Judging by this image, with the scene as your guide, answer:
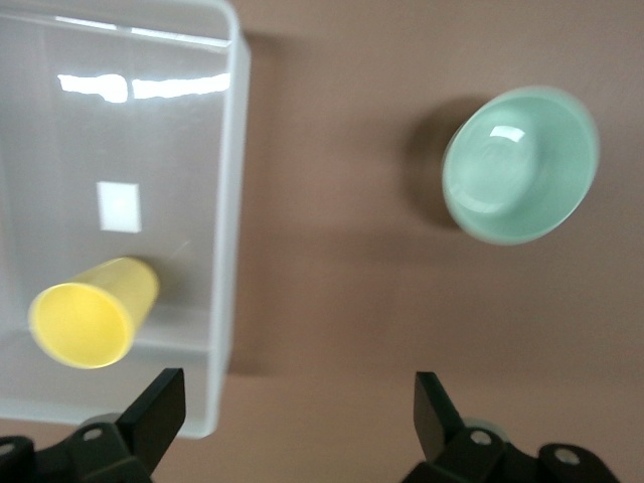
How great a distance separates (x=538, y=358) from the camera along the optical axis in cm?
41.6

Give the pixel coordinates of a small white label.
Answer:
[120,205]

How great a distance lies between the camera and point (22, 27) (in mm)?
310

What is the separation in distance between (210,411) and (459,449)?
0.876 ft

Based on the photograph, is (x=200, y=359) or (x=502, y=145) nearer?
(x=502, y=145)

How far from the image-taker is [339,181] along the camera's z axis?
35.4cm

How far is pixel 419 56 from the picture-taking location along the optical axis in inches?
12.62

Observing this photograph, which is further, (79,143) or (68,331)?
(79,143)

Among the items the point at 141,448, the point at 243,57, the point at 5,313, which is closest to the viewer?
the point at 141,448

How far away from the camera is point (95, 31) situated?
0.31 metres

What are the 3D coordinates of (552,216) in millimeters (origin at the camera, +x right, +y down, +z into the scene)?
(193, -25, 328)

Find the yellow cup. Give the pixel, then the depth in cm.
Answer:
(87,322), 33.2 cm

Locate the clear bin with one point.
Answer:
[228, 201]

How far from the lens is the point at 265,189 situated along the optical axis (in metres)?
0.35

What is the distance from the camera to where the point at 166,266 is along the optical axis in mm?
379

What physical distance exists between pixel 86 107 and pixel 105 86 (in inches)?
1.01

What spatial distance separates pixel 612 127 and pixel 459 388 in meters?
0.29

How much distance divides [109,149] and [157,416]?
0.954 ft

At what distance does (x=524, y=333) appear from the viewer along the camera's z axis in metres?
0.41

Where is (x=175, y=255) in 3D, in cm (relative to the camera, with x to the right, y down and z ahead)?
(-14.4, 0.9, 37.5)
